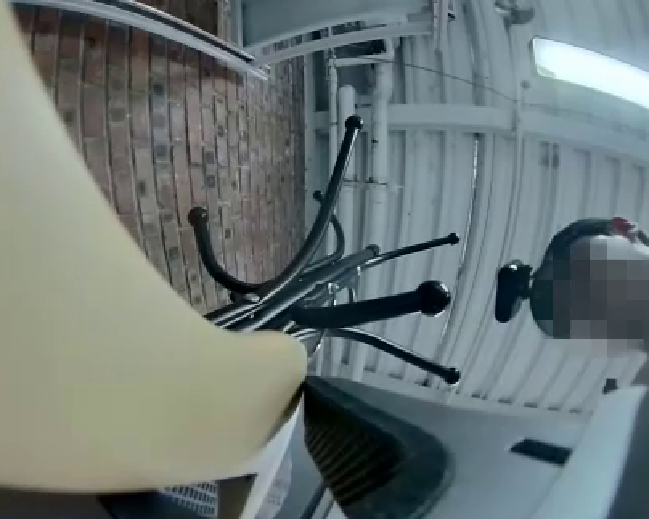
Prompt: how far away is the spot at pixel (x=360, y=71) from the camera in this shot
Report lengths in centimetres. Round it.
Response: 122 cm

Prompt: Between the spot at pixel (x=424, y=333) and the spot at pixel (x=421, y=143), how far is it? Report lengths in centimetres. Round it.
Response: 129 cm

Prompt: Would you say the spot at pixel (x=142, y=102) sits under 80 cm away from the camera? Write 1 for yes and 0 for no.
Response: 1

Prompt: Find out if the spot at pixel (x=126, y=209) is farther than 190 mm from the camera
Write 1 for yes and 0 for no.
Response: 1

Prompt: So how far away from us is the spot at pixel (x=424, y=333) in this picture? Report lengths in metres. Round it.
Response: 1.76 m

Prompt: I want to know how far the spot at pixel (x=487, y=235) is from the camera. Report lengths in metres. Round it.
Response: 1.44 m

